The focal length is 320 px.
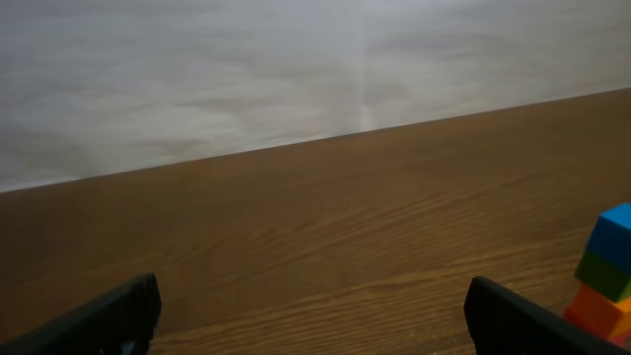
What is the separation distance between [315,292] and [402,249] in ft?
0.373

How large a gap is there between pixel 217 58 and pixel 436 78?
17.17 inches

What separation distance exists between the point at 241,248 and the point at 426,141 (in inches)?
16.13

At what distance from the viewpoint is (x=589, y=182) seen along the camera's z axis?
0.443m

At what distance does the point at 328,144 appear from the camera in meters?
0.638

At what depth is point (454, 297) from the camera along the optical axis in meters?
0.298

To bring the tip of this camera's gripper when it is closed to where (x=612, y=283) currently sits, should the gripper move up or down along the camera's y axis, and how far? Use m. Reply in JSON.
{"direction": "down", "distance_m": 0.034}

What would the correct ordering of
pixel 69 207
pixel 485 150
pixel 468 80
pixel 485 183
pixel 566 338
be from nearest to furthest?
pixel 566 338 → pixel 485 183 → pixel 69 207 → pixel 485 150 → pixel 468 80

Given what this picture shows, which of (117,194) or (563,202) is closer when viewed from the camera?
(563,202)

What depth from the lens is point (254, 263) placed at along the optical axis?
36.1 centimetres

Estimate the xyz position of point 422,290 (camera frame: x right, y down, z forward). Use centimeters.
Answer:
(11.0, 10.9, 30.8)

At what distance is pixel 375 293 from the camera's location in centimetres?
31.1

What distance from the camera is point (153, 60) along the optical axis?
53.2 centimetres

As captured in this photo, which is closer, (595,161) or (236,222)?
(236,222)

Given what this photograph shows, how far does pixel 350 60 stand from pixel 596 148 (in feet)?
1.462

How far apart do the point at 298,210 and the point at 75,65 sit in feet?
1.413

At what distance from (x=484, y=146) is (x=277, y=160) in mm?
374

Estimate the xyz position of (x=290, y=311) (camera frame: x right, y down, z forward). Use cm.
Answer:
(-1.7, 12.5, 30.1)

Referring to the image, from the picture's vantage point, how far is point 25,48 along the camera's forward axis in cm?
48.5

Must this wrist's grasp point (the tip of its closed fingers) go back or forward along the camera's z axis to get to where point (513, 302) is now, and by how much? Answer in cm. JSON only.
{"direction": "back", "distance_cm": 1.9}

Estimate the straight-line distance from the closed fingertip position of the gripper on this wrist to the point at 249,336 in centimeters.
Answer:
21.7

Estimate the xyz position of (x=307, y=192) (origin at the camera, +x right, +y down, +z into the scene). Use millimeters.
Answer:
(-2, 22, 484)

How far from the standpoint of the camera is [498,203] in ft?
1.375

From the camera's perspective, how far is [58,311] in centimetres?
32.3

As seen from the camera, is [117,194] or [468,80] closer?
[117,194]

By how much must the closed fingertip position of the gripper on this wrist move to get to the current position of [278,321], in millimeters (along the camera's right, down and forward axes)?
(-27, 95, 194)

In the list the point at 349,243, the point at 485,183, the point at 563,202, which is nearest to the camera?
the point at 349,243
